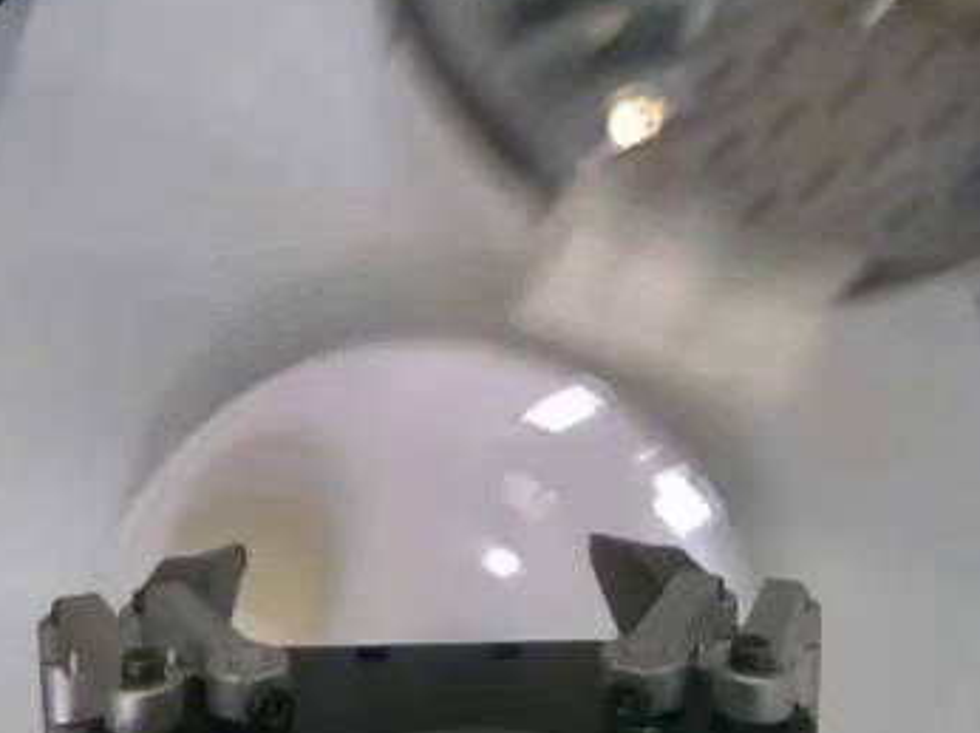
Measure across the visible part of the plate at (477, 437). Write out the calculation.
Physical size ≈ 27.3 cm
Opposite edges: (136, 494), (708, 486)
Size in pixels = √((708 − 136)² + (494 − 486)²) = 572 px
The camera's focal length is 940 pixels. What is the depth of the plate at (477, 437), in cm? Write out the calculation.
Depth = focal length × physical size / size in pixels = 940 × 27.3 / 572 = 44.9 cm
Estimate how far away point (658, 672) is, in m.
0.15
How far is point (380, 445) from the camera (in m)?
0.45
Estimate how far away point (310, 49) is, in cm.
45.9
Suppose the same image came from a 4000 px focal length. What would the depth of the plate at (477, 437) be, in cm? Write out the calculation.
Depth = focal length × physical size / size in pixels = 4000 × 27.3 / 572 = 190.9 cm
